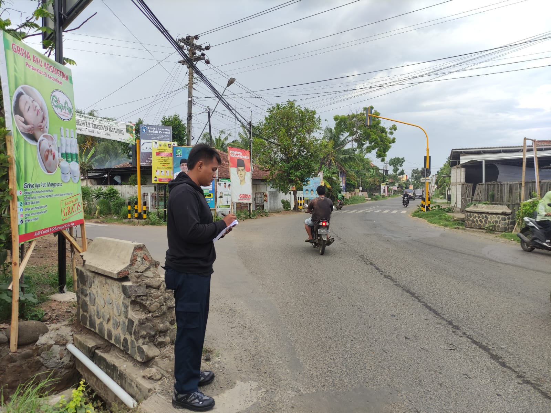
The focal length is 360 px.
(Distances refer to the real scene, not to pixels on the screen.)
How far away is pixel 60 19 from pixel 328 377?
5.42 meters

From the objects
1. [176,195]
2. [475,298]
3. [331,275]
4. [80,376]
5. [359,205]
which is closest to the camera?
[176,195]

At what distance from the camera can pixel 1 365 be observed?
10.9 feet

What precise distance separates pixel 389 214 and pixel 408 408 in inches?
907

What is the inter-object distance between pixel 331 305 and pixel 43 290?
3900mm

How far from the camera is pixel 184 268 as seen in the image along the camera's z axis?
8.66ft

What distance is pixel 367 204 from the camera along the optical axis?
1645 inches

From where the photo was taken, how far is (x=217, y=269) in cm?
762

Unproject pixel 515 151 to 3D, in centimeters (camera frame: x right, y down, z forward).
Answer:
(1379, -317, 2070)

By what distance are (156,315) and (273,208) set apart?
25.3 metres

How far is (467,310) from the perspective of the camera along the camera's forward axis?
4895 mm

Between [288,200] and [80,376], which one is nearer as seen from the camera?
[80,376]

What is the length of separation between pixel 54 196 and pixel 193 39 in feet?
53.4

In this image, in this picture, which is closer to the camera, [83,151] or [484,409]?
[484,409]

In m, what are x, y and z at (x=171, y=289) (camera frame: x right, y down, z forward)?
(-0.81, 0.64, 2.79)

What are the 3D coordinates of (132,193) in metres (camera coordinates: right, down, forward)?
(-8.33, -0.74, 20.92)

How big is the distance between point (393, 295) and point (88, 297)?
13.9 ft

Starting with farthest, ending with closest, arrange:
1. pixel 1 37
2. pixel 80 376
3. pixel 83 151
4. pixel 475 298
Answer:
pixel 83 151 > pixel 475 298 > pixel 80 376 > pixel 1 37

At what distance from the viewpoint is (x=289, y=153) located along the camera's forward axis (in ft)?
85.7

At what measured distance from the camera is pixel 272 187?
27484 millimetres

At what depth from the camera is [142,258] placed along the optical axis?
352cm

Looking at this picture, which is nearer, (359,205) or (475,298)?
(475,298)

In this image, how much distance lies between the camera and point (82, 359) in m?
3.50
